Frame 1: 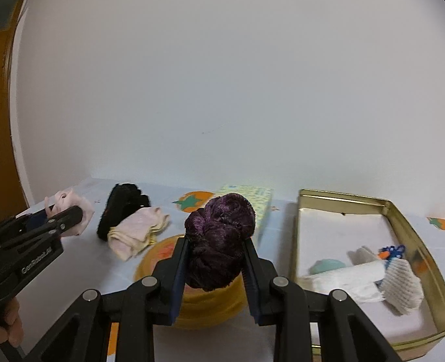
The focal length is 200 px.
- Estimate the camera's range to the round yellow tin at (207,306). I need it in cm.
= 13.3
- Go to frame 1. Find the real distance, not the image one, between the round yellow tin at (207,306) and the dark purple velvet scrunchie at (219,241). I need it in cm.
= 7.5
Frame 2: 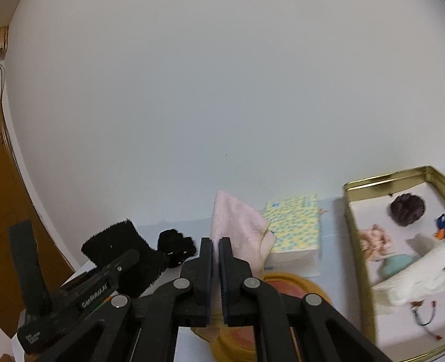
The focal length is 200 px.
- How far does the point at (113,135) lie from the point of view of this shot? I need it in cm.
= 48.2
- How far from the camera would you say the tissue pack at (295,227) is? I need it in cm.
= 24.6
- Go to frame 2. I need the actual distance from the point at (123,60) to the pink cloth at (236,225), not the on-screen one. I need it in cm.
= 45.8
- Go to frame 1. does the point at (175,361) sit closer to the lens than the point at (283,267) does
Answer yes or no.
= yes
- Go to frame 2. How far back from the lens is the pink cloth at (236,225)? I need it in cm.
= 15.0
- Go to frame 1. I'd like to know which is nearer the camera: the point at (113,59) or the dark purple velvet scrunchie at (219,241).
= dark purple velvet scrunchie at (219,241)
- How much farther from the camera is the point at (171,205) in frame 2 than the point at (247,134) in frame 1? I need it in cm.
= 13.3
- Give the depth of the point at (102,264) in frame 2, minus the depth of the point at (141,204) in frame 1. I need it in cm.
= -16.0
